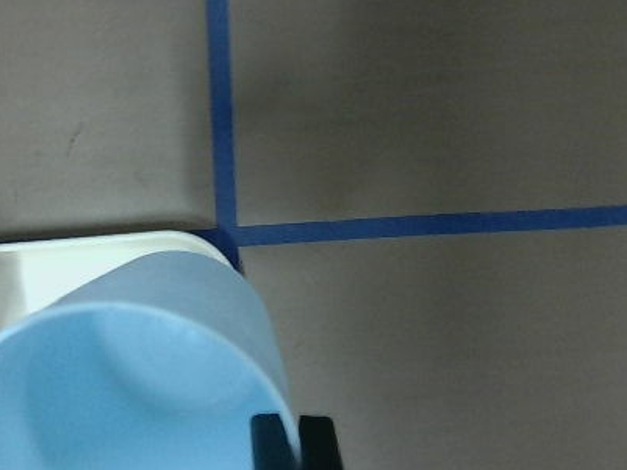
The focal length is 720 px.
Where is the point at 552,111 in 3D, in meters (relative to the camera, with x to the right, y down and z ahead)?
(0.113, -0.059, 0.353)

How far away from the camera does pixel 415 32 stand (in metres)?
0.338

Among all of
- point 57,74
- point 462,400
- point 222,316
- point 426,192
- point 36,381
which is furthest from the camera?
point 462,400

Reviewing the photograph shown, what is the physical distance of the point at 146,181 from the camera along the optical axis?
347 millimetres

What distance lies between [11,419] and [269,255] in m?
0.185

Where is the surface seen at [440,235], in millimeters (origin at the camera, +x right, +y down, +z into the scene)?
(61, 0, 360)

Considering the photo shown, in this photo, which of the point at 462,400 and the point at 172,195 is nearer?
the point at 172,195

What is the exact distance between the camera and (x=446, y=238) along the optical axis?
36.0 cm

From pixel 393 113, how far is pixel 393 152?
0.73 inches

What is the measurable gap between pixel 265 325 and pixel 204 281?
0.021 meters

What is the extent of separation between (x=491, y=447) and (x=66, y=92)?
0.278 meters

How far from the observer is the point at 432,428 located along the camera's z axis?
0.382 meters

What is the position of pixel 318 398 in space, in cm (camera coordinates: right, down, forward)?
(0.2, 8.2, 37.1)

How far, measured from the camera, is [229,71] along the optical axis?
13.14 inches

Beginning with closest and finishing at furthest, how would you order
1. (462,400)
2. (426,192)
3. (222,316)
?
1. (222,316)
2. (426,192)
3. (462,400)

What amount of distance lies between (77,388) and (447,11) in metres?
0.236

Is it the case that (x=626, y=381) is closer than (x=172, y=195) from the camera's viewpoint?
No

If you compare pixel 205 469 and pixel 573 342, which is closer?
pixel 205 469

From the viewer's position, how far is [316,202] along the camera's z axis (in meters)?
0.351

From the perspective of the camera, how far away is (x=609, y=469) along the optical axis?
1.302 feet

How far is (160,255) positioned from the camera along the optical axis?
0.211 meters

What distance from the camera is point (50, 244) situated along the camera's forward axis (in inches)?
13.61

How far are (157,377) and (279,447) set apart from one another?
0.092 metres
